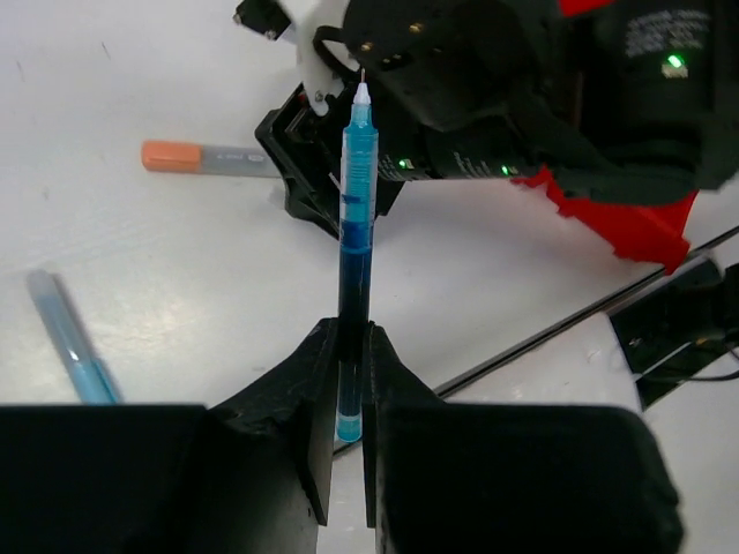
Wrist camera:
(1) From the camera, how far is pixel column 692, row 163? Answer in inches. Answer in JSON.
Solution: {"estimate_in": 6.8}
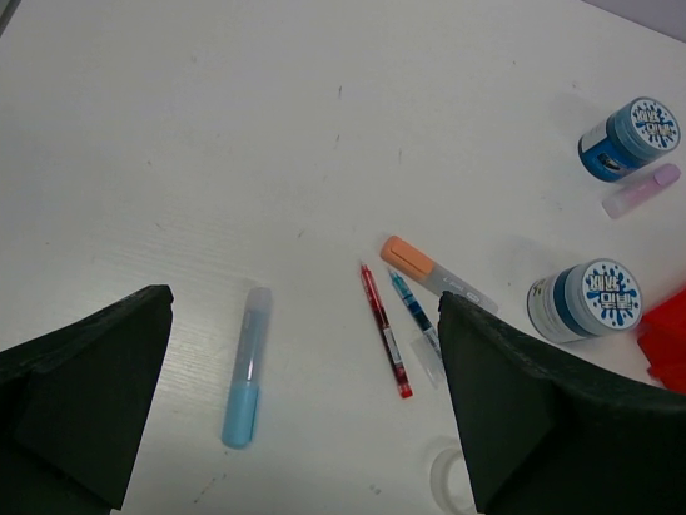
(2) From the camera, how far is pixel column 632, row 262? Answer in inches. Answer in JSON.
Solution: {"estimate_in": 20.7}
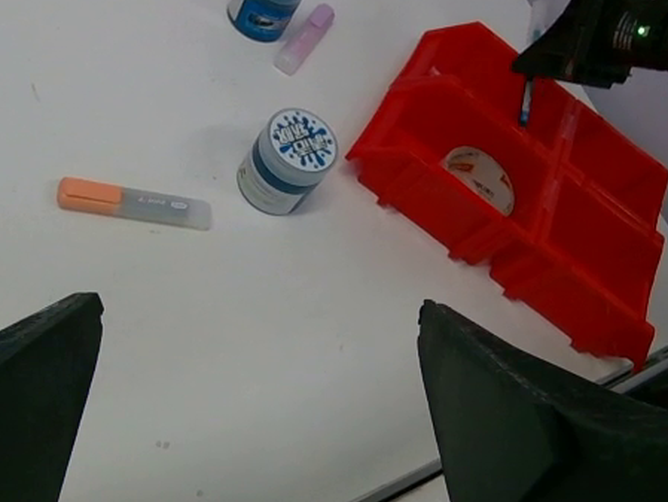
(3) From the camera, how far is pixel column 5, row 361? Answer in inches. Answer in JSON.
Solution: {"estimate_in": 3.7}
